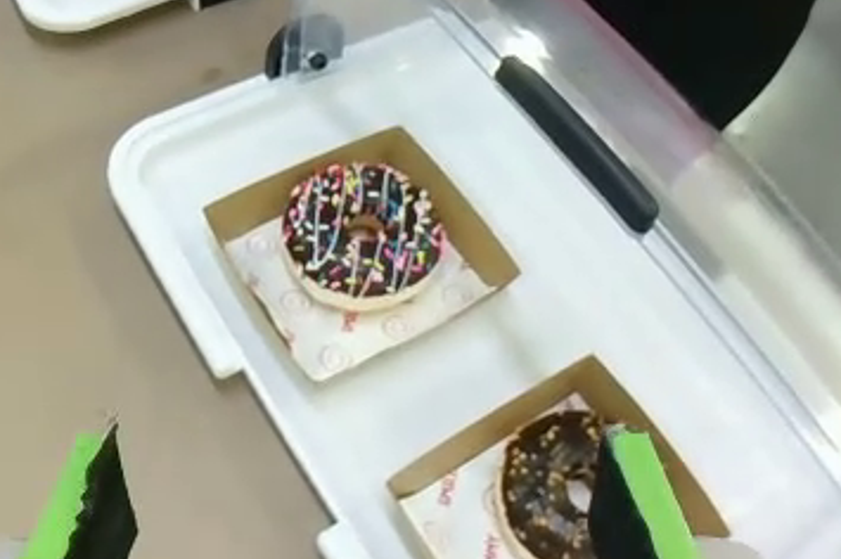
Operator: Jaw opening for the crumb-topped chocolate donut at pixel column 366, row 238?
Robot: ~93 mm
